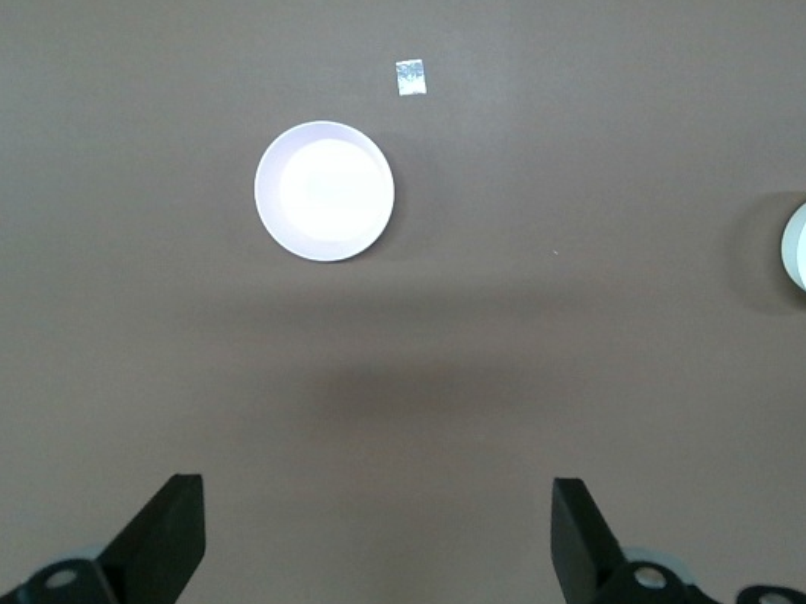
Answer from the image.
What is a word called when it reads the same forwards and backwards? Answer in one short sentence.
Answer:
It is called a palindrome.
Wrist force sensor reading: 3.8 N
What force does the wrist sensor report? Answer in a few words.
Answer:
3.8 N
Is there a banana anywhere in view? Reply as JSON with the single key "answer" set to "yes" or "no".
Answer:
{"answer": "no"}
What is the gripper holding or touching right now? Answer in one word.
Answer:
Nothing
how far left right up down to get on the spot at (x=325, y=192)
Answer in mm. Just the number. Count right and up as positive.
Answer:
(-76, 96)
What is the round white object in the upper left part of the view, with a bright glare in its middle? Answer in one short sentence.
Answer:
It is a shallow white dish, like a small bowl or plate.
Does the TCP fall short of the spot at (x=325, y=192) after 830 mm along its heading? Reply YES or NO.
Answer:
NO
